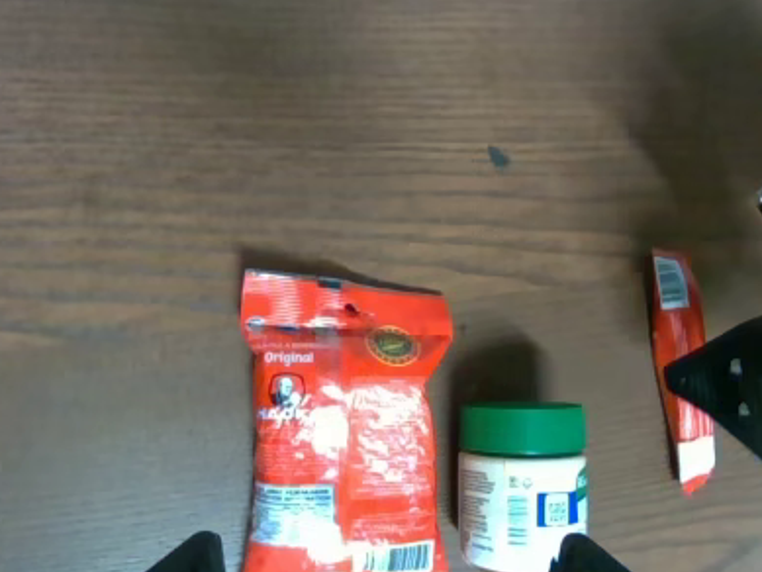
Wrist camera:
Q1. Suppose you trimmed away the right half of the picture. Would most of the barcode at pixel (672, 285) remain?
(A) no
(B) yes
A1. A

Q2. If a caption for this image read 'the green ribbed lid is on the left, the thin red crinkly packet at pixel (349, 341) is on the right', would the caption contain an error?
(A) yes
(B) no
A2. A

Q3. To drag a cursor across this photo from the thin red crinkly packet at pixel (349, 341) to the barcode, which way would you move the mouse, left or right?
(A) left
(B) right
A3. B

